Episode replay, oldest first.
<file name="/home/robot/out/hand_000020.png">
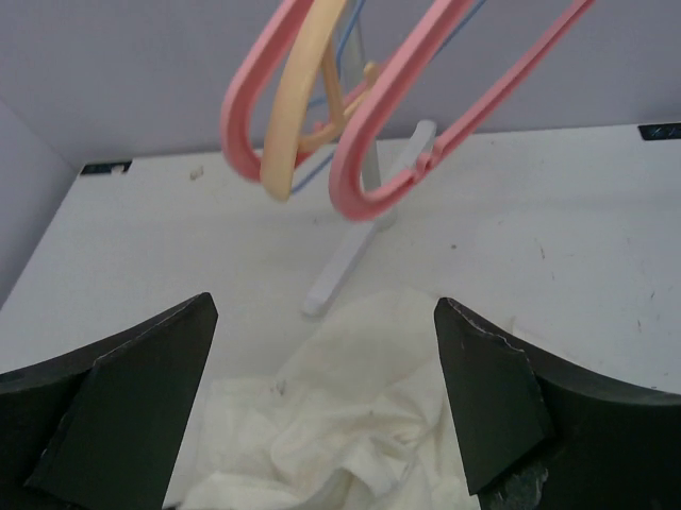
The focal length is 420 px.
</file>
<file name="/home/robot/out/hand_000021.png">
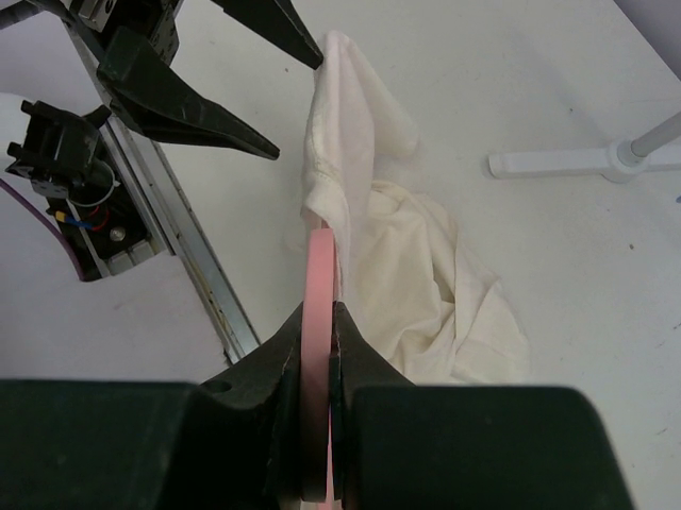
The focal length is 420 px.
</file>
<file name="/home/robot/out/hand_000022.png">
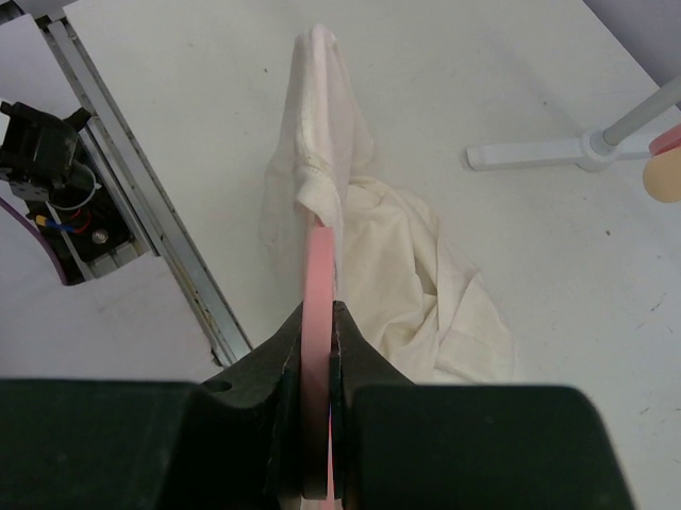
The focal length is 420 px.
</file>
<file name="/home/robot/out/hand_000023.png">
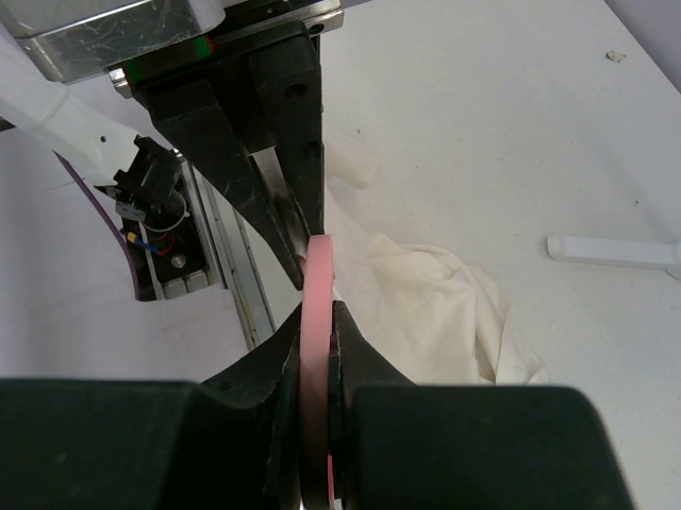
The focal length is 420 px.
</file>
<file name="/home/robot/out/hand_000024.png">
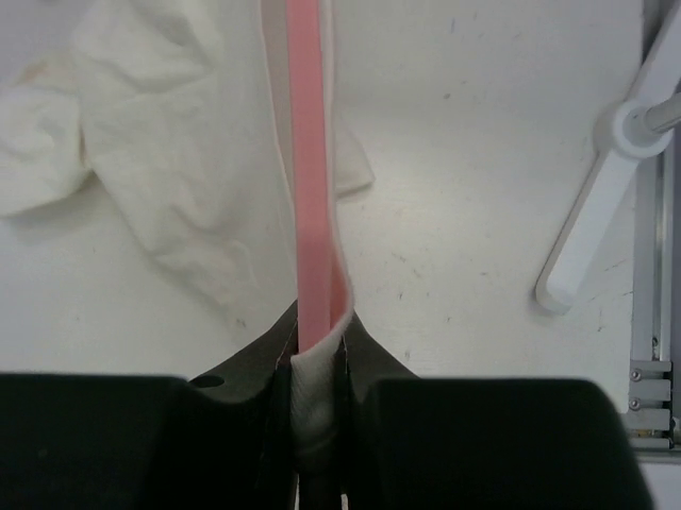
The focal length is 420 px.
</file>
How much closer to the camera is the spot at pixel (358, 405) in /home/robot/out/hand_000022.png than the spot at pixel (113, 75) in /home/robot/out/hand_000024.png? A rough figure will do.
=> 0.33 m
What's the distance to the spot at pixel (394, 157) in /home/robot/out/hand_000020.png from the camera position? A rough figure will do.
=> 0.68 m
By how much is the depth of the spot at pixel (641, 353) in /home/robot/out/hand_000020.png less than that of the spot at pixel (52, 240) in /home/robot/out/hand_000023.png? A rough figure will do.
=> 0.15 m
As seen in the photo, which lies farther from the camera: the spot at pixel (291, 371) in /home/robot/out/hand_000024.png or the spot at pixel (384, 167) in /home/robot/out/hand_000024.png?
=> the spot at pixel (384, 167) in /home/robot/out/hand_000024.png
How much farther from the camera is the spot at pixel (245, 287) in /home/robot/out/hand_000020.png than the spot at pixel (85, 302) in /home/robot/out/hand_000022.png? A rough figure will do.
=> 0.08 m
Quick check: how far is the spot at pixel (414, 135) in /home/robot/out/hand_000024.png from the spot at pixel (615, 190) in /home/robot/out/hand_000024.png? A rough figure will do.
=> 0.20 m
